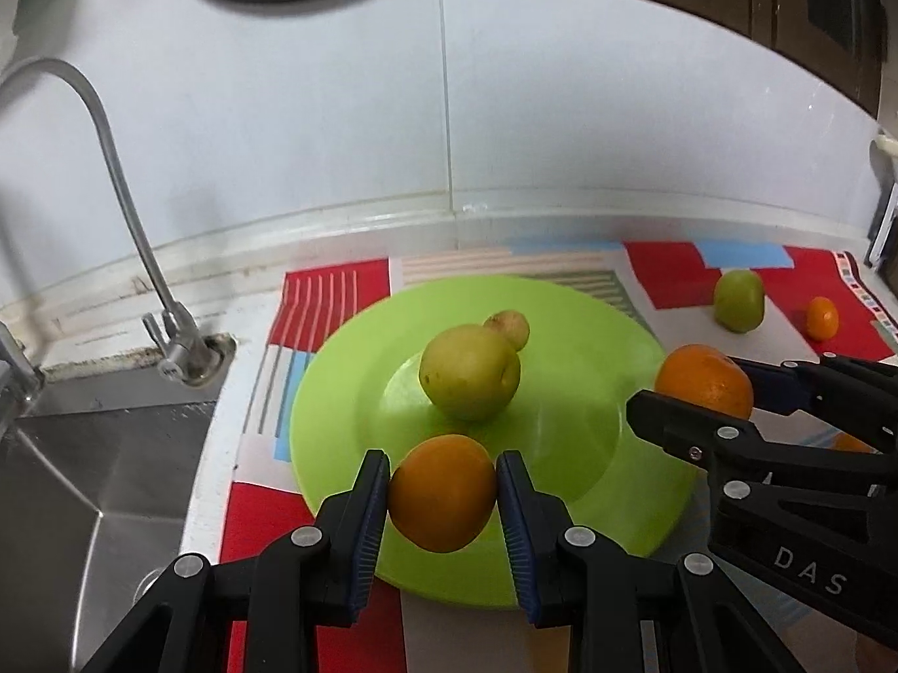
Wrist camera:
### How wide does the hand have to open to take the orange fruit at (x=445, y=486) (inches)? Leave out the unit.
1.2

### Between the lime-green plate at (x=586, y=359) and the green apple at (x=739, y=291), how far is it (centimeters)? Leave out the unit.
14.6

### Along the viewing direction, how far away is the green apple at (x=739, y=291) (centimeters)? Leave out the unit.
24.2

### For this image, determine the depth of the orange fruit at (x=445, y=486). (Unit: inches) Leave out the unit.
4.1

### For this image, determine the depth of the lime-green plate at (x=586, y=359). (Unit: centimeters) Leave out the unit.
23.9

